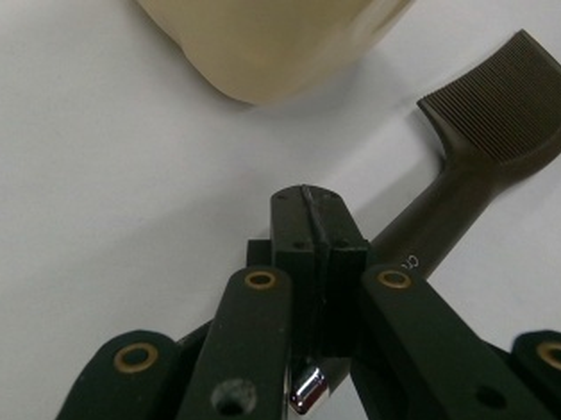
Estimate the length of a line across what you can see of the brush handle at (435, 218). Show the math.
Physical size ≈ 2.0 cm
Endpoints: (415, 198), (458, 240)
Size in the image = √((458 − 415)² + (240 − 198)²) = 60 px
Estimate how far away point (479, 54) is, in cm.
18.3
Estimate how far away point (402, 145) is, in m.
0.147
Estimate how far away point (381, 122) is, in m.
0.147
